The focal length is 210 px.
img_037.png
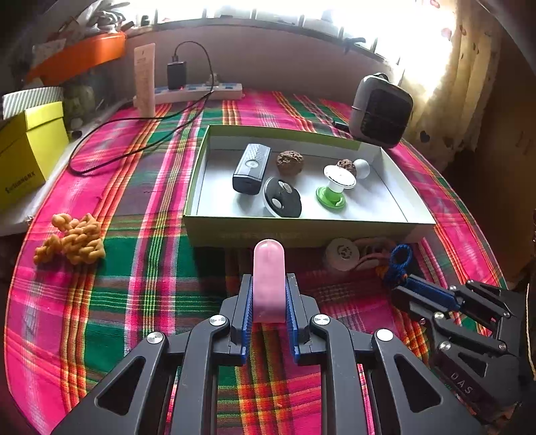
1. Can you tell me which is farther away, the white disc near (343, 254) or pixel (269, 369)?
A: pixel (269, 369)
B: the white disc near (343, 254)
B: the white disc near (343, 254)
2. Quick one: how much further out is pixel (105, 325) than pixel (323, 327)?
3 cm
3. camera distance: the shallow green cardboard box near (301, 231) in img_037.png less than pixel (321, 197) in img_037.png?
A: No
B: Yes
B: Yes
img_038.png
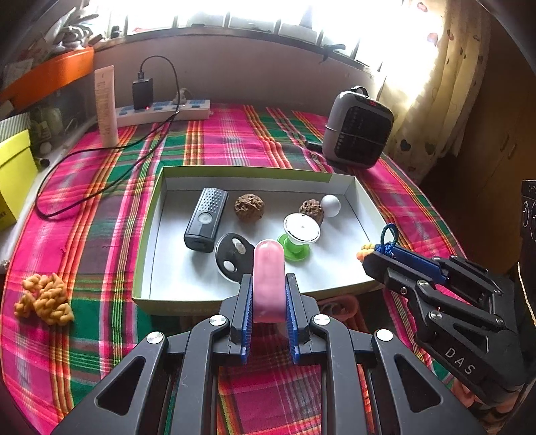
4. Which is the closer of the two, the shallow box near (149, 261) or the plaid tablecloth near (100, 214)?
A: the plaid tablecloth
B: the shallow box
B: the shallow box
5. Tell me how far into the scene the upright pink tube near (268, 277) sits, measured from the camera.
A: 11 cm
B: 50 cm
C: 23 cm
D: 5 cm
A: 11 cm
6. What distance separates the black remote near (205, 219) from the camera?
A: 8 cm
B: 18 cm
B: 18 cm
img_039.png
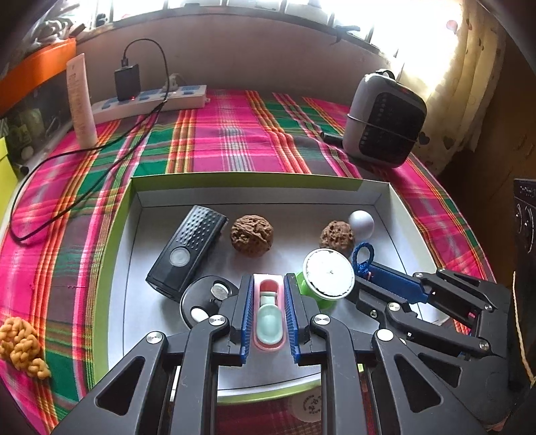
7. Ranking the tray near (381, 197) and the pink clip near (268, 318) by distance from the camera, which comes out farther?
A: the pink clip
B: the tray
B: the tray
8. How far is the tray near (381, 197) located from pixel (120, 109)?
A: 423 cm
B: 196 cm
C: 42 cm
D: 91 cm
C: 42 cm
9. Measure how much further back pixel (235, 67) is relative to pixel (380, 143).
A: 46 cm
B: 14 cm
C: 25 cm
B: 14 cm
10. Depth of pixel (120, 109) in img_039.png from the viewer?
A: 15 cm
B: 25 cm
B: 25 cm
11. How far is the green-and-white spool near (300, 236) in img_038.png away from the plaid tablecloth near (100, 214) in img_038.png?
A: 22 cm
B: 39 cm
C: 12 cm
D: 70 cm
A: 22 cm
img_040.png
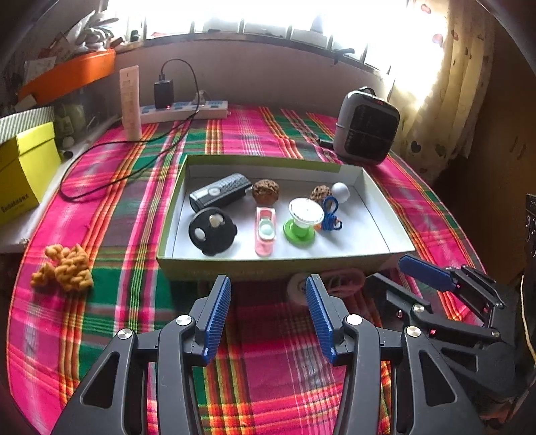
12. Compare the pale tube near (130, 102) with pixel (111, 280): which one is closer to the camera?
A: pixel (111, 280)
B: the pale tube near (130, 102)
A: pixel (111, 280)
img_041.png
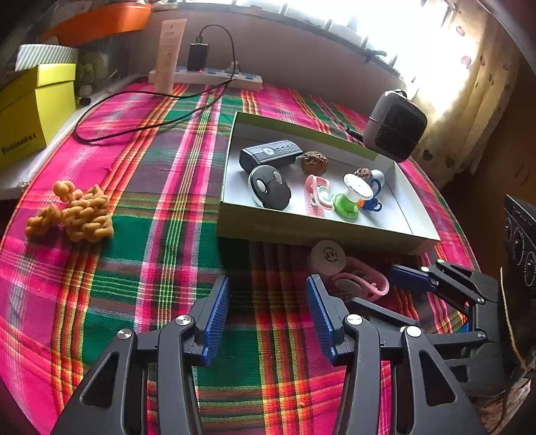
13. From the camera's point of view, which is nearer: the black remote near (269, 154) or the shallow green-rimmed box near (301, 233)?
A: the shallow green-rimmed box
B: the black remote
A: the shallow green-rimmed box
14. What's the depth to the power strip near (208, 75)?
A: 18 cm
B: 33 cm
B: 33 cm
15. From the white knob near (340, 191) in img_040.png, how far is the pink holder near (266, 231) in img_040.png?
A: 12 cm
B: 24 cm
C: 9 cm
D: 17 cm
A: 12 cm
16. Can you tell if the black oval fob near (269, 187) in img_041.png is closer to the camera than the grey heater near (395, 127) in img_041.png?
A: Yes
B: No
A: Yes
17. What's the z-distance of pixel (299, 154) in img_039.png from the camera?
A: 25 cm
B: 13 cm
A: 25 cm
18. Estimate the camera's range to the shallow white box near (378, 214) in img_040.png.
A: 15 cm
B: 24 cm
B: 24 cm
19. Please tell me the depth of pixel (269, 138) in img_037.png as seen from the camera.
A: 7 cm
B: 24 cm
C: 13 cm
B: 24 cm
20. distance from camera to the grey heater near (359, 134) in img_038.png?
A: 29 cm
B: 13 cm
A: 29 cm
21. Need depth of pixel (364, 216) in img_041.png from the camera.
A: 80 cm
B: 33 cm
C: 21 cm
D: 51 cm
C: 21 cm
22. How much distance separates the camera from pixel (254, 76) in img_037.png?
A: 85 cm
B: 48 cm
B: 48 cm
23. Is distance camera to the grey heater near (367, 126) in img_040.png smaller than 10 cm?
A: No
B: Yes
A: No
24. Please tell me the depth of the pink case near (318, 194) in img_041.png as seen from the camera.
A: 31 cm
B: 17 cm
B: 17 cm
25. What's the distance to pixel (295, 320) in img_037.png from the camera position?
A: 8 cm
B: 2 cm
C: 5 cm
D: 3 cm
A: 8 cm
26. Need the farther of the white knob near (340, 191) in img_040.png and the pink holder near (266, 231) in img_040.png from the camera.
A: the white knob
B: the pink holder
A: the white knob
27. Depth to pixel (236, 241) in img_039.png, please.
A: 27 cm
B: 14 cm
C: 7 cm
B: 14 cm
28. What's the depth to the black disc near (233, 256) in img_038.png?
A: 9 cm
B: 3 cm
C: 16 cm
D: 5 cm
C: 16 cm
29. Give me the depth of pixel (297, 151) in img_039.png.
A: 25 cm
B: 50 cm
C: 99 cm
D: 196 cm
A: 25 cm
